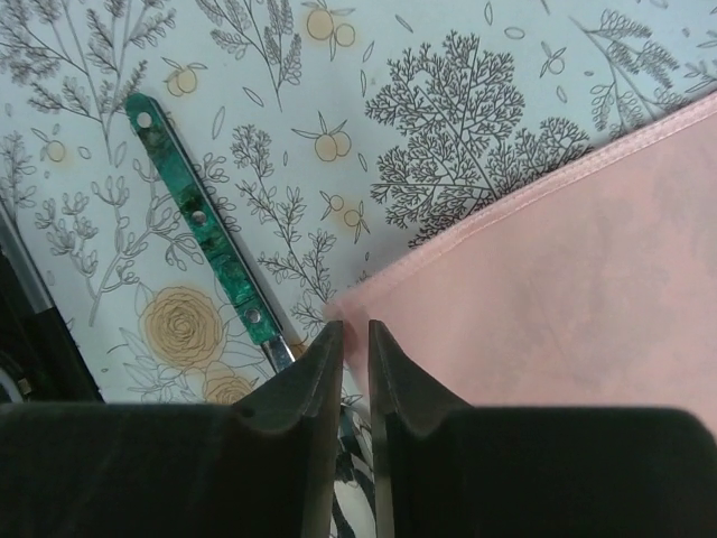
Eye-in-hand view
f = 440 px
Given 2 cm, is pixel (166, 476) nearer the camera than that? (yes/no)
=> No.
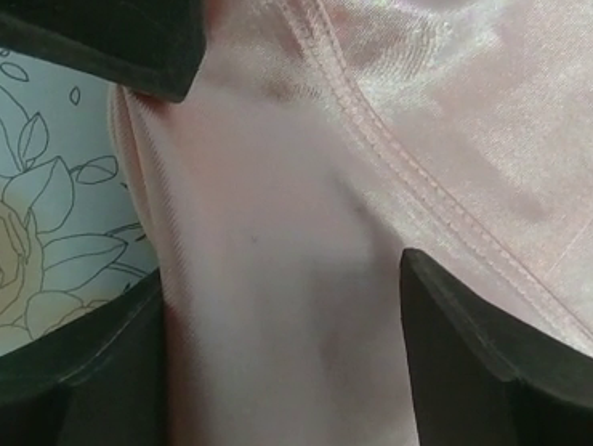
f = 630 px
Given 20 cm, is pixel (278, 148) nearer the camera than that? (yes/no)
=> Yes.
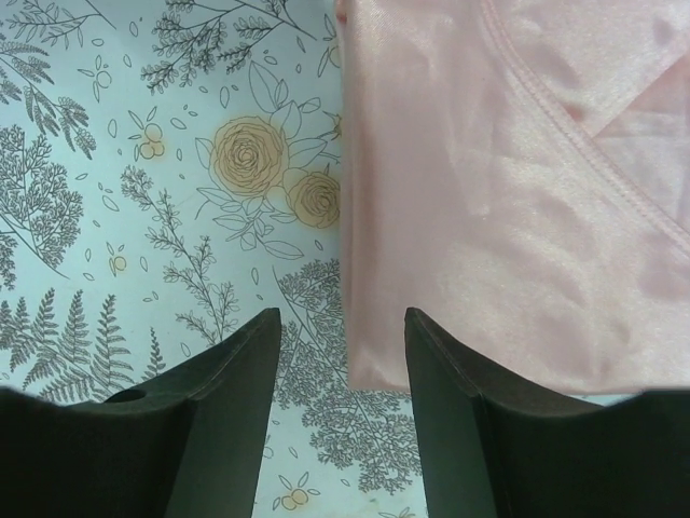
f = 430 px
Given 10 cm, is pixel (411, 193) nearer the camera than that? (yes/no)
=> No.
